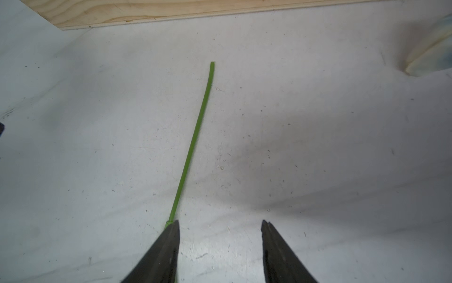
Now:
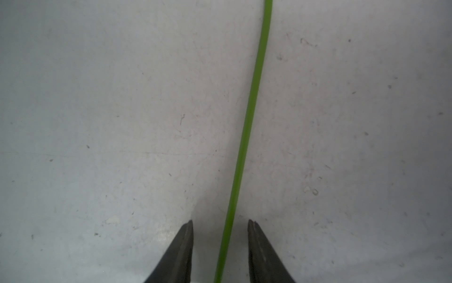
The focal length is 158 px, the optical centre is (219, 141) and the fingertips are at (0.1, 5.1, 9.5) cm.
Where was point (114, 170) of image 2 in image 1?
[123, 156]
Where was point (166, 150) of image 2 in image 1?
[149, 146]
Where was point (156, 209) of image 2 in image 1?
[142, 177]
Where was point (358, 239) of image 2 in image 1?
[244, 195]
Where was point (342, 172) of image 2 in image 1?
[236, 157]
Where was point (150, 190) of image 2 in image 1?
[140, 167]
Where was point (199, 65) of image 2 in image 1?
[167, 103]
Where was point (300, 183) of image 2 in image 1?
[214, 163]
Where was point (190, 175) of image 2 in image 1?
[160, 159]
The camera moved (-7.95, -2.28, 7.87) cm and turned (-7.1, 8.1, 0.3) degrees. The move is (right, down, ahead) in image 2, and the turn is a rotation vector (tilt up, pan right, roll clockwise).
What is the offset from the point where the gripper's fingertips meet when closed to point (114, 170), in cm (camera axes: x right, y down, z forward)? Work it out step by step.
Same point in image 1: (123, 156)
Lens distortion: small
With the camera's turn undone = (123, 156) rotated by (7.1, -8.1, -0.3) degrees = (90, 137)
Shift in y = 137 - 170 = -33 px
Pixels from centre = 137 - 141 = -4 px
Depth = (focal length · move down - pixels from centre · move ahead) / shift = (158 · (-2.28) - (-4) · 7.87) / (-33) = (-360.24 - (-31.48)) / (-33) = -328.76 / (-33) = 10.0 cm
Right of the camera = (x - centre x) · depth / focal length = (114 - 219) · 10.0 / 158 = -6.6 cm
Down from the camera = (y - centre y) · depth / focal length = (170 - 141) · 10.0 / 158 = 1.8 cm
Offset = (right, down, depth) - fingertips = (-6.6, 1.8, 10.0) - (0.1, 5.1, 9.5) = (-6.7, -3.3, 0.5) cm
If I closed now, would that point be between the fingertips? no
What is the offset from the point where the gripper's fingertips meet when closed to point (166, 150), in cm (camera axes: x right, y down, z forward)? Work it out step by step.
Same point in image 1: (149, 146)
Lens distortion: small
With the camera's turn undone = (149, 146) rotated by (7.1, -8.1, -0.3) degrees = (120, 126)
Shift in x = 120 - 166 = -46 px
Pixels from centre = 120 - 219 = -99 px
Depth = (focal length · move right - pixels from centre · move ahead) / shift = (158 · (-7.95) - (-99) · 7.87) / (-46) = (-1256.1 - (-779.13)) / (-46) = -476.97 / (-46) = 10.4 cm
Right of the camera = (x - centre x) · depth / focal length = (166 - 219) · 10.4 / 158 = -3.5 cm
Down from the camera = (y - centre y) · depth / focal length = (150 - 141) · 10.4 / 158 = 0.6 cm
Offset = (right, down, depth) - fingertips = (-3.5, 0.6, 10.4) - (0.1, 5.1, 9.5) = (-3.6, -4.5, 0.9) cm
If I closed now, would that point be between the fingertips? no
